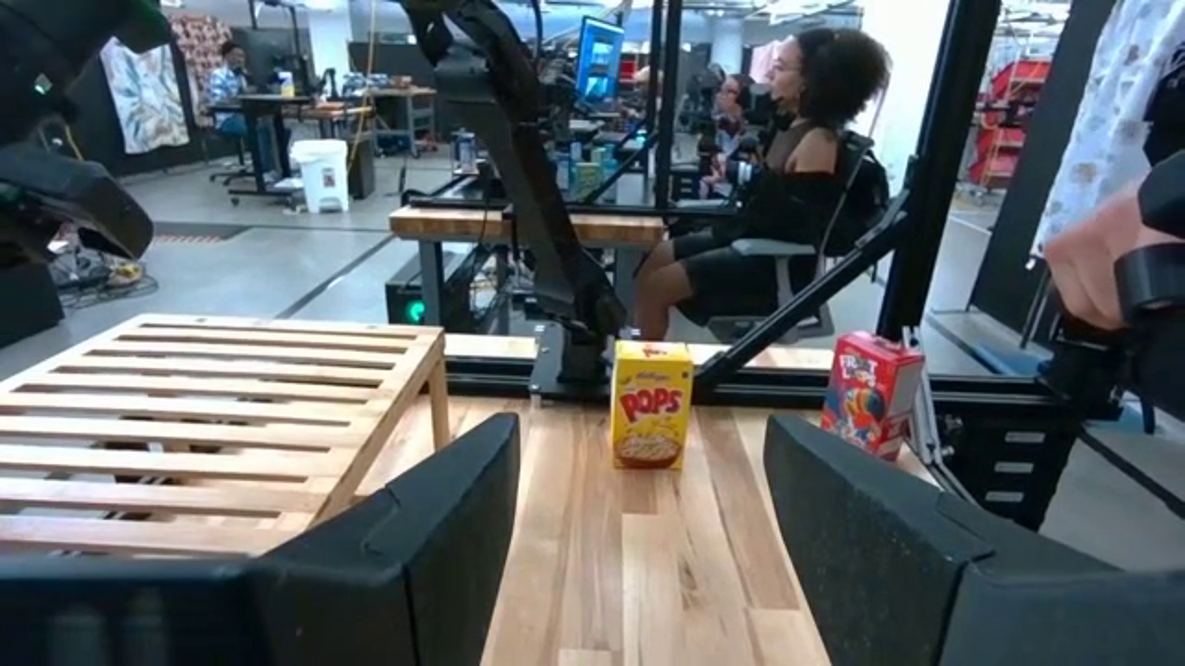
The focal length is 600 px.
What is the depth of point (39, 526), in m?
0.26
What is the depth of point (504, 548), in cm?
9.5
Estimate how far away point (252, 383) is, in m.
0.39
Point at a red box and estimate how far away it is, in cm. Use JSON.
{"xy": [874, 382], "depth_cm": 60.0}
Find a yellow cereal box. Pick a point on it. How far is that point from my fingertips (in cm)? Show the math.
Where the fingertips would meet: at (652, 442), depth ≈ 11.0 cm
Yellow cereal box: at (652, 367), depth ≈ 56.2 cm
Forward = object depth - fingertip depth = 56.2 - 11.0 = 45.2 cm
Right of the fingertips ≈ 4.2 cm
Down from the fingertips ≈ 0.8 cm
Total distance = √(forward² + right² + down²) = √(45.2² + 4.2² + 0.8²) = 45.4 cm
